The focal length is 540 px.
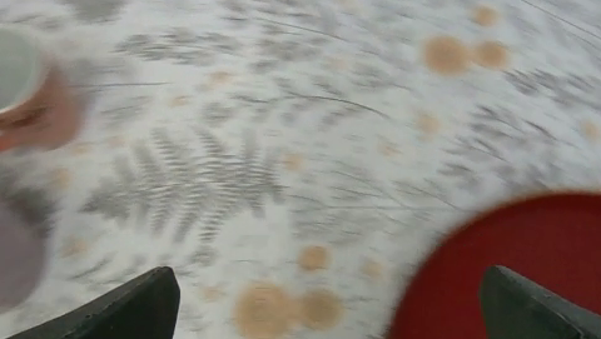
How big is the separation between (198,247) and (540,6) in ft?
1.198

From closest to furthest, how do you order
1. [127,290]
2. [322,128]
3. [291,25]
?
[127,290] → [322,128] → [291,25]

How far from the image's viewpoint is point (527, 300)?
0.363ft

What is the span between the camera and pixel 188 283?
0.407m

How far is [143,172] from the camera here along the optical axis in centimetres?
43.9

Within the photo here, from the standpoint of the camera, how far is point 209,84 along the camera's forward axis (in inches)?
18.29

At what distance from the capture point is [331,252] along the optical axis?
0.413 m

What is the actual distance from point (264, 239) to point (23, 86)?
0.195m

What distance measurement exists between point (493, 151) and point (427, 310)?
0.472 feet

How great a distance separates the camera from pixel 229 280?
407mm

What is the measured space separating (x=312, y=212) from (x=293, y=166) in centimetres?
4.0

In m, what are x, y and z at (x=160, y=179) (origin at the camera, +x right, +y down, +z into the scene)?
(-0.110, 0.009, 0.436)

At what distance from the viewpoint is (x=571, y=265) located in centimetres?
40.1

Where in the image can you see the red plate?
(596, 250)

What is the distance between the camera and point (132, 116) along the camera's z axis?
456 millimetres

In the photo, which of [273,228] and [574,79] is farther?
[574,79]

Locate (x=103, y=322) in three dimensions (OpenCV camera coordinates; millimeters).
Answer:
(-38, 29, 104)

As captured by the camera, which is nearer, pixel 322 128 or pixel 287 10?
pixel 322 128
